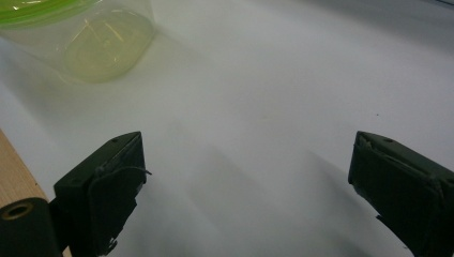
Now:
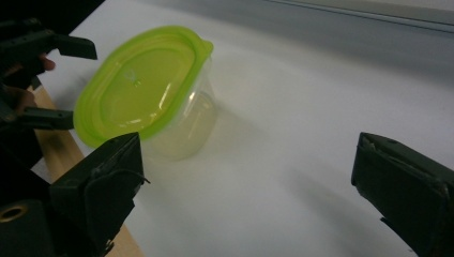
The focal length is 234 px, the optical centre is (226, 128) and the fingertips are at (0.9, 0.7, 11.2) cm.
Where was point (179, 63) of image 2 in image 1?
out of view
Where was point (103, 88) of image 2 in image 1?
out of view
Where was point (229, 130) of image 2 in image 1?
[166, 54]
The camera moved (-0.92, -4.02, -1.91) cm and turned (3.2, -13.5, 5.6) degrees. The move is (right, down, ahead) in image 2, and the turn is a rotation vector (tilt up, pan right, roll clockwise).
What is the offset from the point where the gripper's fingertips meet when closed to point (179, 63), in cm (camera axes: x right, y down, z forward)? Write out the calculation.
Same point in image 1: out of view, so can't triangulate
Estimated depth ~ 16.9 cm
Right of the camera = (x - centre x) * depth / focal length = (179 - 226) * 16.9 / 234 = -3.4 cm
Down from the camera = (y - centre y) * depth / focal length = (63 - 128) * 16.9 / 234 = -4.7 cm
From the fingertips = (right, down, depth) - fingertips = (-3.4, -4.7, 16.9) - (0.9, 0.7, 11.2) = (-4.3, -5.4, 5.7) cm
Would the fingertips close on that exact spot? no
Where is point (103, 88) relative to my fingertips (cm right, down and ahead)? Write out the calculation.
Same point in image 1: out of view, so can't triangulate
Estimated depth ~ 17.8 cm
Right of the camera ~ -9.5 cm
Down from the camera ~ -3.1 cm
From the fingertips = (right, down, depth) - fingertips = (-9.5, -3.1, 17.8) - (0.9, 0.7, 11.2) = (-10.4, -3.8, 6.6) cm
Would the fingertips close on that exact spot? no
